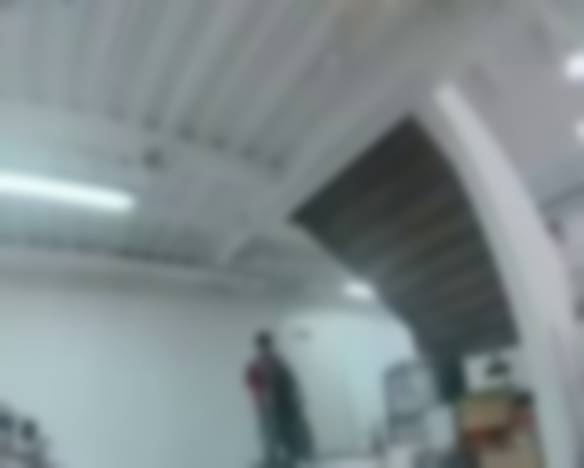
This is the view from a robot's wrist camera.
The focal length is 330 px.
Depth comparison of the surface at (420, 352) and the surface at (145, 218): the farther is the surface at (420, 352).
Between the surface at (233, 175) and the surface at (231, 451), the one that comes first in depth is the surface at (233, 175).
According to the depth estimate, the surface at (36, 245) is 8 feet from the camera.
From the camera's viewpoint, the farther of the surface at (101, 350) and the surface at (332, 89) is the surface at (101, 350).
